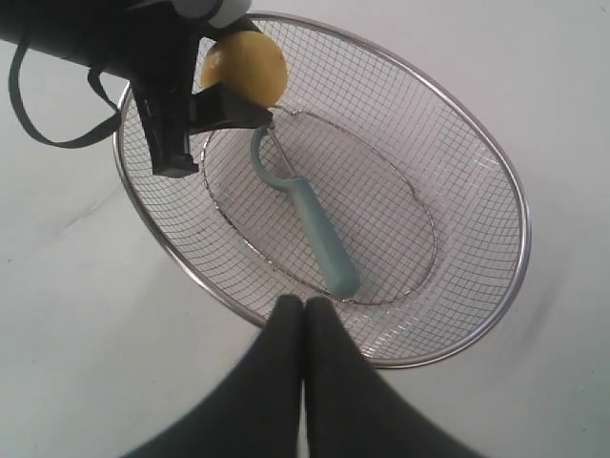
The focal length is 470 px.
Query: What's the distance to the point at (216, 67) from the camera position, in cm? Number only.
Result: 26.8
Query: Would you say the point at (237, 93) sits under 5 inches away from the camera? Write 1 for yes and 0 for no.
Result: 0
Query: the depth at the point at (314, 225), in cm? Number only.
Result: 36.8
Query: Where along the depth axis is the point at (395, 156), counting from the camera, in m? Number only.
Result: 0.383
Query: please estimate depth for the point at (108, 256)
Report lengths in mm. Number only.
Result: 378
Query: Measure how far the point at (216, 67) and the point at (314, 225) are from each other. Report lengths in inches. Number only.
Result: 5.9
